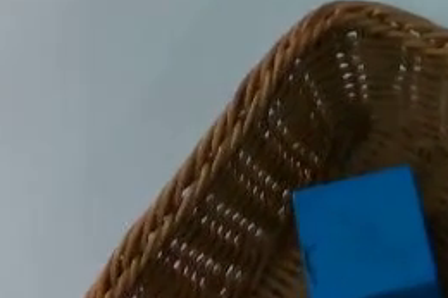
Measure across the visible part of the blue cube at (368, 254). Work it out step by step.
Physical span ≈ 4.9 cm
Endpoints: (303, 267), (430, 243)
Apparent span = √((430 - 303)² + (267 - 243)²) = 129 px
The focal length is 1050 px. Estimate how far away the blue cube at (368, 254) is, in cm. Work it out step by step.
Distance from the camera = focal length × physical span / apparent span = 1050 × 4.9 / 129 = 39.9 cm
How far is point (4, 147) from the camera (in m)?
0.513
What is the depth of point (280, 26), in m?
0.527
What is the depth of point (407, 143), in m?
0.471
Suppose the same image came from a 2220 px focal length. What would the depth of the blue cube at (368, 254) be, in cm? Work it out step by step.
Distance from the camera = focal length × physical span / apparent span = 2220 × 4.9 / 129 = 84.3 cm
